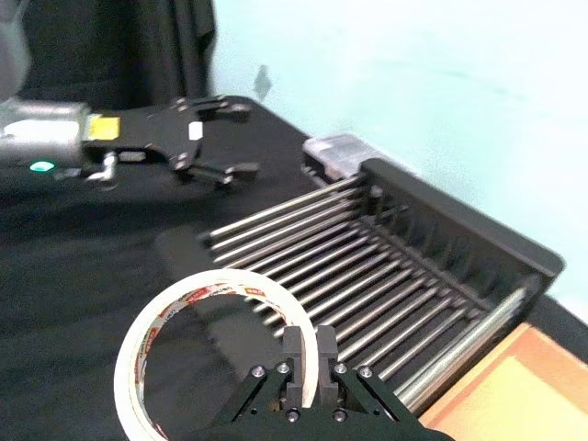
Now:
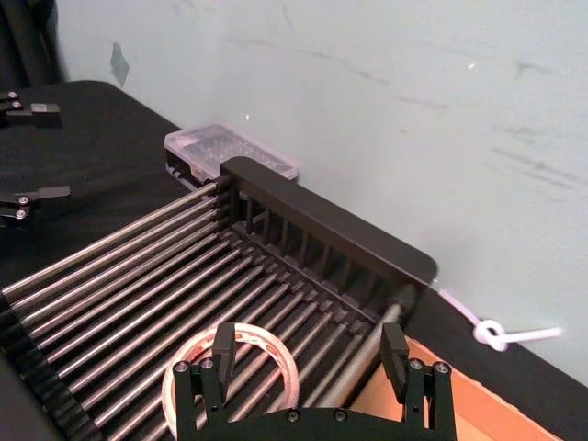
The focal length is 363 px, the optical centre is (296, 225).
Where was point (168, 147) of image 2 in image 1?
[306, 150]
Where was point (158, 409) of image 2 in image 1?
hidden
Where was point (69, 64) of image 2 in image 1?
[217, 83]
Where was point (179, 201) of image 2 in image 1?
[327, 188]
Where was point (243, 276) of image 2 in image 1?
[368, 259]
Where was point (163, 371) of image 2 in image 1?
[308, 318]
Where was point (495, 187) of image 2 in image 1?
out of view
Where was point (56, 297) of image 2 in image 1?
[235, 248]
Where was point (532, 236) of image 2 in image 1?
out of view
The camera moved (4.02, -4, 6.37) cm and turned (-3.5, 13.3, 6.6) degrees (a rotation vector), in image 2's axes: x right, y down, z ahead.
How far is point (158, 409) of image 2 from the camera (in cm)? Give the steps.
Match in image 1: hidden, so can't triangulate
Estimated depth: about 24.8 cm
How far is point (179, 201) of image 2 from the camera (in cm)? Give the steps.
Match in image 1: (327, 188)
Lens distortion: small
Without the rotation = (327, 188) rotated by (3.5, -13.3, -6.6) degrees = (236, 166)
Parallax in x = 236 - 179 = 57 px
Pixels from centre = 236 - 296 = -60 px
Depth = (focal length * move right - pixels from centre * move ahead) / parallax = (363 * 4.02 - (-60) * 6.37) / 57 = (1459.26 - (-382.2)) / 57 = 1841.46 / 57 = 32.3 cm
